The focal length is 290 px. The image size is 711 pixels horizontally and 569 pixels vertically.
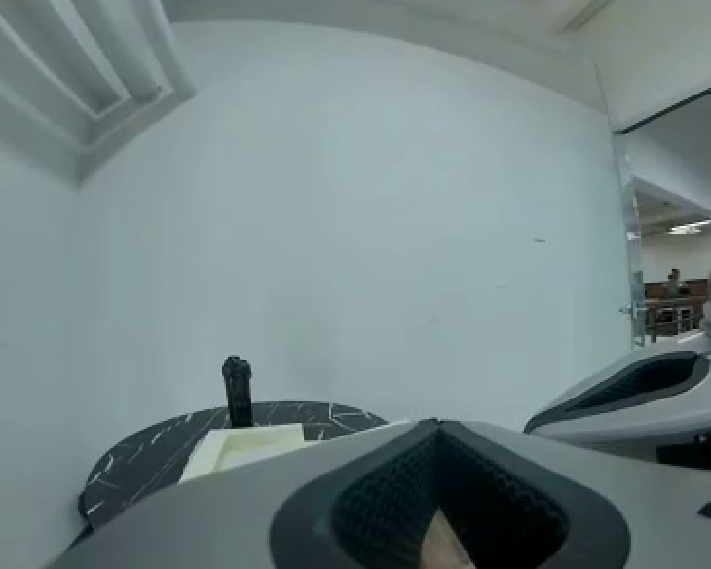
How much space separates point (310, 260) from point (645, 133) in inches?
111.96

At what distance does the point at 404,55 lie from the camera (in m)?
1.472

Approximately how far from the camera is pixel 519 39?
1801mm

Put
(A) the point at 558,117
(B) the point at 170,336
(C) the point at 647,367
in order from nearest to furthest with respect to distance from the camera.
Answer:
(C) the point at 647,367
(B) the point at 170,336
(A) the point at 558,117

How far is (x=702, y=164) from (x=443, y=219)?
3302 millimetres

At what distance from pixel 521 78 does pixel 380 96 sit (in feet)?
3.581

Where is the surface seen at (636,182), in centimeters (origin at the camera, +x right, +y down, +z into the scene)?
(235.3, -93.0, 171.0)

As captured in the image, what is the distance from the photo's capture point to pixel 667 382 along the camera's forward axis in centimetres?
9.2

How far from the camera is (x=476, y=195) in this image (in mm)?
1441

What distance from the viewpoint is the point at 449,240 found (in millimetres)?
1402

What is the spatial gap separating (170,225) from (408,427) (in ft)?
4.877

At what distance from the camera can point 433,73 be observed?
1.483 m

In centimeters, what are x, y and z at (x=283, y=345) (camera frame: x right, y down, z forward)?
(-31.2, 25.9, 128.3)

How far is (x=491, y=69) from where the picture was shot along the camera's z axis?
154.9 centimetres

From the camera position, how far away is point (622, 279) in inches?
60.43

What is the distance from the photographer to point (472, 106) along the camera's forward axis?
1490mm

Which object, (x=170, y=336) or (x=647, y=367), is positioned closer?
(x=647, y=367)

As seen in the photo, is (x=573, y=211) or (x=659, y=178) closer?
(x=573, y=211)

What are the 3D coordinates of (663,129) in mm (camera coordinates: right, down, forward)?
(2443, -1357, 1401)

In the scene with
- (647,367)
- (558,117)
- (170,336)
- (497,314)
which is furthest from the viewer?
(558,117)

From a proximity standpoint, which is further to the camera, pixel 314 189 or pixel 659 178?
pixel 659 178

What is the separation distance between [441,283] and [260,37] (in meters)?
1.669

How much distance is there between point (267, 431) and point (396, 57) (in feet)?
6.201
